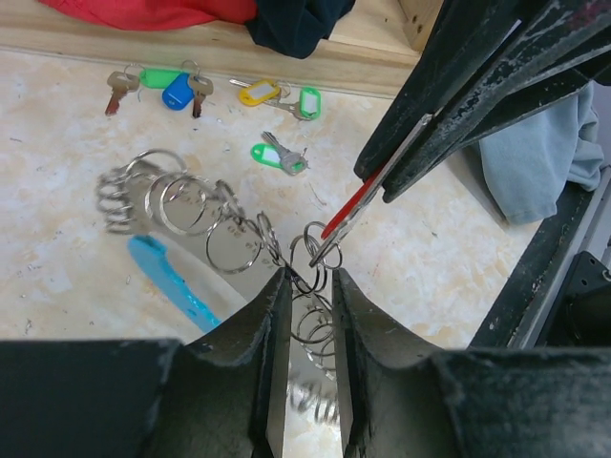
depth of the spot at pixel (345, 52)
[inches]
The depth is 15 inches.
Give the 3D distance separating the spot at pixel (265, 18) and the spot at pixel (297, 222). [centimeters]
It's about 17 centimeters.
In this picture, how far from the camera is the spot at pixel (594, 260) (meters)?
0.42 meters, roughly.
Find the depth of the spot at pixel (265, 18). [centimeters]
Looks like 29 centimeters.
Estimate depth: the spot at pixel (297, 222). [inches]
That's 13 inches.
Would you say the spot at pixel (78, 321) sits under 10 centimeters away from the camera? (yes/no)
no
